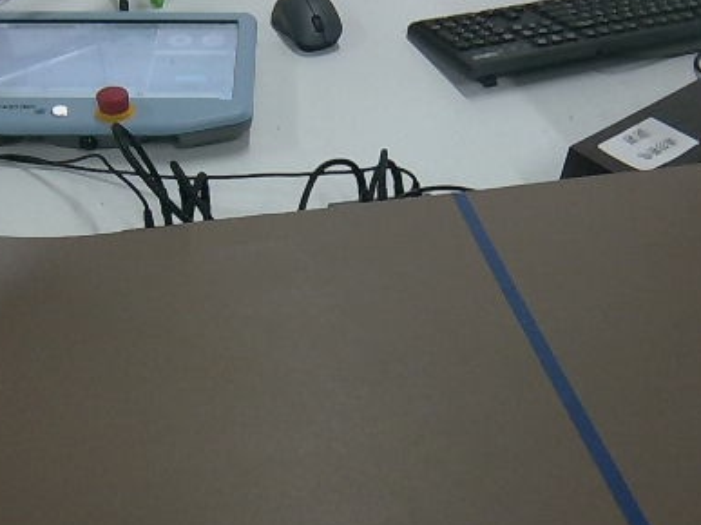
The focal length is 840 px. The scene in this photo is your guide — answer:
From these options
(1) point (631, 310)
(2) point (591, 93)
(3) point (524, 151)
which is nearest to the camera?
(1) point (631, 310)

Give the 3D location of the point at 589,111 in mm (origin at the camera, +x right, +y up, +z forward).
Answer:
(250, 158, 904)

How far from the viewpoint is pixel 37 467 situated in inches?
16.18

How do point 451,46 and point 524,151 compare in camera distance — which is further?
point 451,46

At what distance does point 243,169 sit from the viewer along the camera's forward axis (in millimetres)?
787

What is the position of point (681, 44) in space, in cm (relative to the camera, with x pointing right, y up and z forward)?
(38.5, 25.3, 101.3)

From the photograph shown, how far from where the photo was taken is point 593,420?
45.9 centimetres

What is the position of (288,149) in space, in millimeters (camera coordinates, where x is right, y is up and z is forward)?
(-59, 108, 817)

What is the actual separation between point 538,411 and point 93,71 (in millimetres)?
591

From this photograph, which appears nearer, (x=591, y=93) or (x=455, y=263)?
(x=455, y=263)

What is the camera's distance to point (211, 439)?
1.417 feet

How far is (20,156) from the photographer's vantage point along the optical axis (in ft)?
2.540

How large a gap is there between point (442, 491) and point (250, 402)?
11.3 centimetres

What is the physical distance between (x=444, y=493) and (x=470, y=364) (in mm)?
90

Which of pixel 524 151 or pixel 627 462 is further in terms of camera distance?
pixel 524 151

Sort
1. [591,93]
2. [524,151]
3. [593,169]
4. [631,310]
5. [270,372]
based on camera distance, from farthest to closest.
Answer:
[591,93], [524,151], [593,169], [631,310], [270,372]

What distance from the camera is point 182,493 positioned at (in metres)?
0.407

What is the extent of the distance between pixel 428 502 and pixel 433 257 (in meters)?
0.185

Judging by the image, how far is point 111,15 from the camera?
931mm

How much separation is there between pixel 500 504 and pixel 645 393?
0.392 feet

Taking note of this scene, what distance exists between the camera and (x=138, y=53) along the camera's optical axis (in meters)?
0.876

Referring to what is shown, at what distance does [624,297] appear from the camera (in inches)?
21.07

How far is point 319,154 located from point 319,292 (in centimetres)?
31.7
